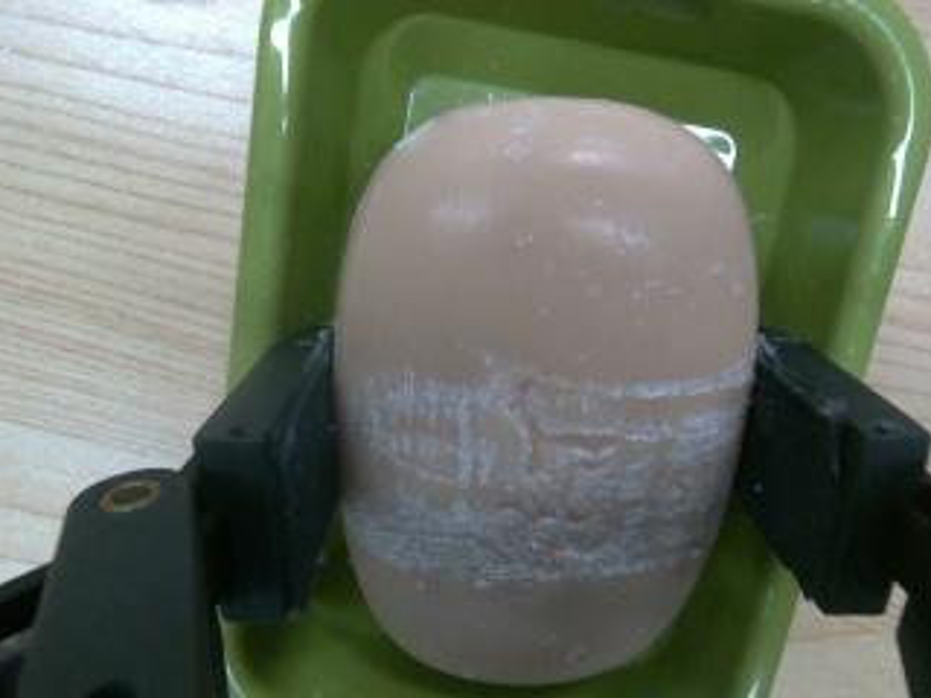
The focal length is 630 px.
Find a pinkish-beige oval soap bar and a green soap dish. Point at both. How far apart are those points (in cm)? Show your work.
Pinkish-beige oval soap bar: pixel (545, 321), depth: about 6.9 cm
Green soap dish: pixel (789, 79), depth: about 10.4 cm
Offset across the image: about 6.0 cm
Depth offset = 10.4 - 6.9 = 3.5 cm
Distance = sqrt(offset across the image^2 + depth offset^2) = sqrt(6.0^2 + 3.5^2) = 6.9 cm
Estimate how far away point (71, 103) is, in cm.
11.8
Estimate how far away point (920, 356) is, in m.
0.130
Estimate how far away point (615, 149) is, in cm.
6.9
